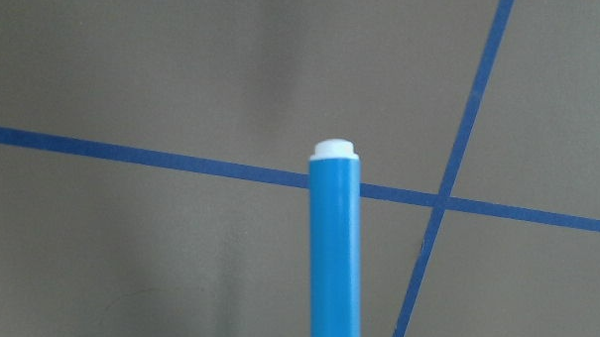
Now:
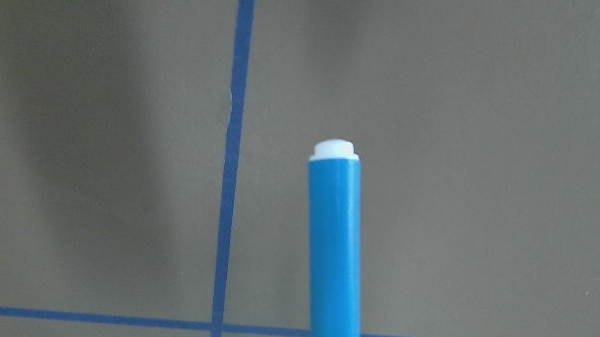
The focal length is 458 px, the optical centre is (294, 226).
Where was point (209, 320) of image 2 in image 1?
out of view
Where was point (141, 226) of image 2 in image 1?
out of view
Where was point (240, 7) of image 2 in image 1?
out of view
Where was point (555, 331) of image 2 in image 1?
out of view
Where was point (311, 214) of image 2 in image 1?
moved
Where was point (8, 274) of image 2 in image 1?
out of view
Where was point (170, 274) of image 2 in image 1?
out of view
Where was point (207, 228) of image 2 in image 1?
out of view
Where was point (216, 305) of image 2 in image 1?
out of view
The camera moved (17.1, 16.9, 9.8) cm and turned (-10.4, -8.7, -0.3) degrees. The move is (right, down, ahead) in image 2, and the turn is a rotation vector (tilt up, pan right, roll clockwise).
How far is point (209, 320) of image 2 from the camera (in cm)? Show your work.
Same point in image 1: out of view, so can't triangulate
Depth ≈ 41.1 cm
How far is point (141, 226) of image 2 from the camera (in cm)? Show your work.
Same point in image 1: out of view, so can't triangulate
Depth ≈ 35.8 cm
